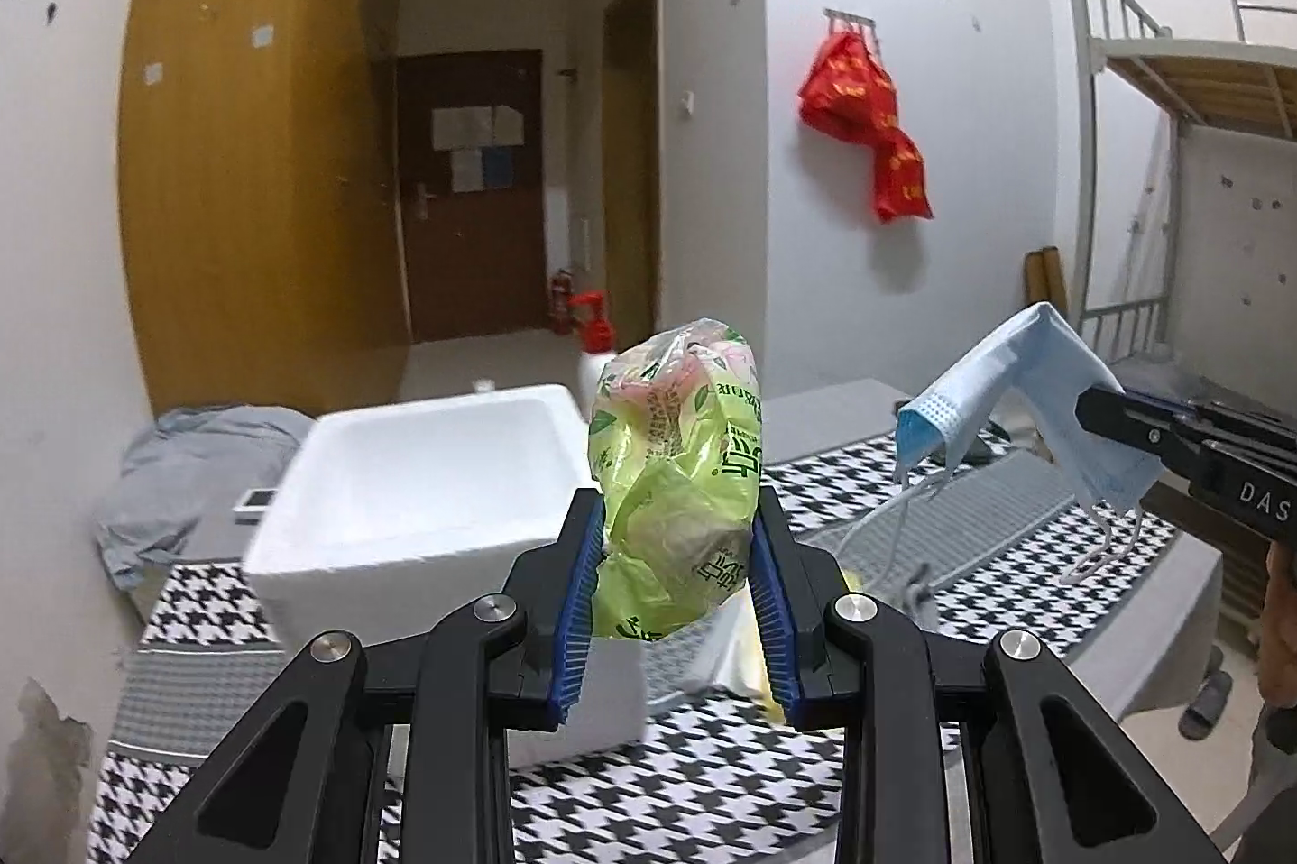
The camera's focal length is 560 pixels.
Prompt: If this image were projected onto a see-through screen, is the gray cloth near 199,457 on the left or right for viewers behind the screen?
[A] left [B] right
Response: [B] right

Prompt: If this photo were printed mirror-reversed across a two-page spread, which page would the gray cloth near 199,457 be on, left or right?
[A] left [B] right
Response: [B] right

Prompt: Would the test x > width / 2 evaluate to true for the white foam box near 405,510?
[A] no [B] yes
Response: [A] no

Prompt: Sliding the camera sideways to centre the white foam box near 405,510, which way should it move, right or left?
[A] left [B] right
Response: [A] left

